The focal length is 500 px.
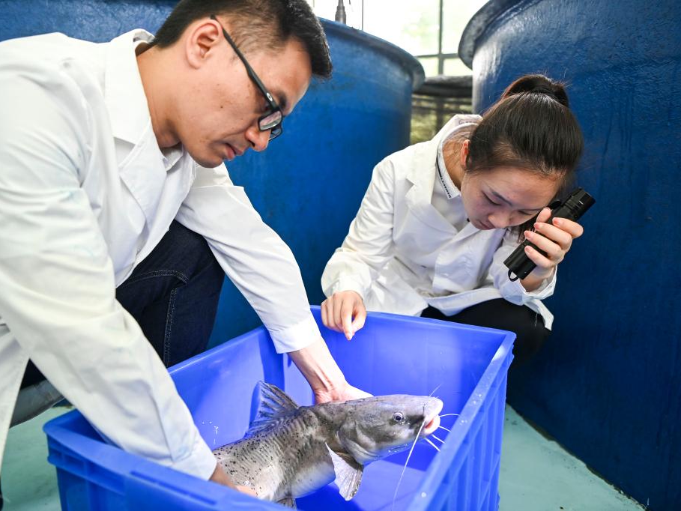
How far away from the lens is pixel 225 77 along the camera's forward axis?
2.04 ft

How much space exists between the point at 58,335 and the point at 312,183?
1145mm

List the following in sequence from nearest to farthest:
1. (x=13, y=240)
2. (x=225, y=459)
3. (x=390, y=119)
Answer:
(x=13, y=240) < (x=225, y=459) < (x=390, y=119)

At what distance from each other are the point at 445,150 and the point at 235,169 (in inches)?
22.0

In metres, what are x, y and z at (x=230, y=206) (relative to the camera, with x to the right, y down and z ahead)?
(-0.20, -0.09, 0.91)

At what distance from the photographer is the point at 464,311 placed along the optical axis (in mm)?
1242

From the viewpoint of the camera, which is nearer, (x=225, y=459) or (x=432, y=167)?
(x=225, y=459)

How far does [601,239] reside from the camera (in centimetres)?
103

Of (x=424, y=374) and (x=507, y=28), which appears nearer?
(x=424, y=374)

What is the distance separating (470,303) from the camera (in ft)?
3.93

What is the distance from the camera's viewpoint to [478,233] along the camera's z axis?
117 centimetres

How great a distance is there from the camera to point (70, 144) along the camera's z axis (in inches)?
20.5

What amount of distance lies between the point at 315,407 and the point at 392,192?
60cm

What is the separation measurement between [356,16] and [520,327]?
3.07m

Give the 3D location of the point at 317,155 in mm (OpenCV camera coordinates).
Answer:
(-71, -307, 1530)

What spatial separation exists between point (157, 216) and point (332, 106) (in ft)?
2.94

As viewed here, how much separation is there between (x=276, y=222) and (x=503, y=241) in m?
0.65

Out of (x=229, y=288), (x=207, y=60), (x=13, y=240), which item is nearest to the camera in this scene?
(x=13, y=240)

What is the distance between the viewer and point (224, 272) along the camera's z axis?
101 centimetres

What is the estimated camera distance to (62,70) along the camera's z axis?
54 centimetres

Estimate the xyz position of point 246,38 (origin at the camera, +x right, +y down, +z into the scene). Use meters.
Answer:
(-0.12, -0.28, 0.63)

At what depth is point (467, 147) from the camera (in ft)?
3.41

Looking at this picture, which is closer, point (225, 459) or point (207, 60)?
point (207, 60)
